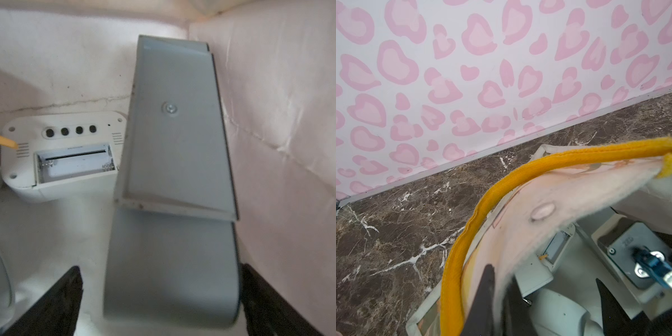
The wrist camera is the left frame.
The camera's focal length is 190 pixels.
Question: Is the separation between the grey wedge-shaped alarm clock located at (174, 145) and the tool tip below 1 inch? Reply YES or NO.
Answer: NO

